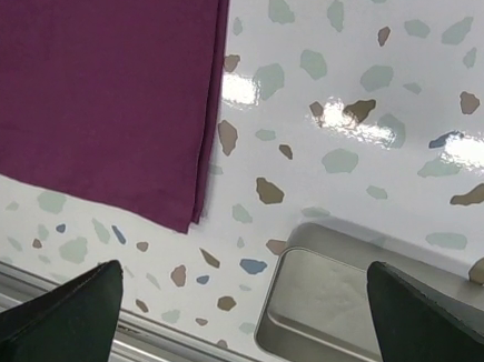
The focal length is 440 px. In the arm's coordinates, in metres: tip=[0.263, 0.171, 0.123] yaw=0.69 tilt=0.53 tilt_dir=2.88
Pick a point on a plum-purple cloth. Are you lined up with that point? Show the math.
Plum-purple cloth: pixel (57, 67)
Where the gripper would land: (311, 166)
Error right in the image ~ -0.159 m
Error up in the image ~ 0.049 m
Image right, in the arm's axes = (cos(yaw), sin(yaw)) = (cos(0.69), sin(0.69)) = (0.771, 0.637)
Image up, in the arm's axes = (-sin(yaw), cos(yaw)) = (-0.637, 0.771)
Move = error right * image right + error up * image up = -0.159 * (0.771, 0.637) + 0.049 * (-0.637, 0.771) = (-0.154, -0.064) m
Goal = tip + move = (0.263, 0.171) + (-0.154, -0.064) = (0.109, 0.107) m
Distance to move = sqrt((-0.154)**2 + (-0.064)**2) = 0.167 m
Lined up (within 0.02 m)? 0.167 >= 0.02, so no
